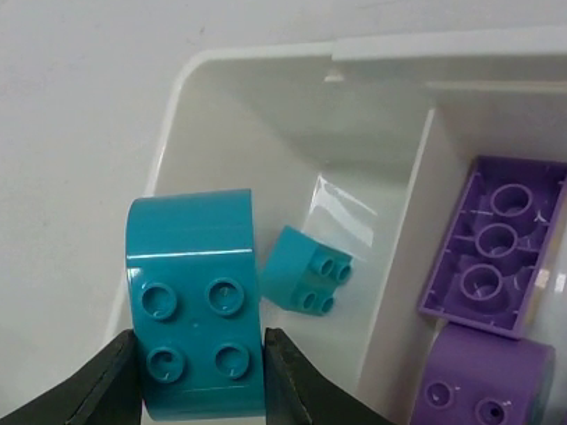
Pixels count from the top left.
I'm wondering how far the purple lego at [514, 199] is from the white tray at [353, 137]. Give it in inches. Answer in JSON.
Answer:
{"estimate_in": 2.5}
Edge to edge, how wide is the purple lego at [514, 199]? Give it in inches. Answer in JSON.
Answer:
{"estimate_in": 1.2}
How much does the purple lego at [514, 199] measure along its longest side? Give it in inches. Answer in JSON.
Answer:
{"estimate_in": 2.4}
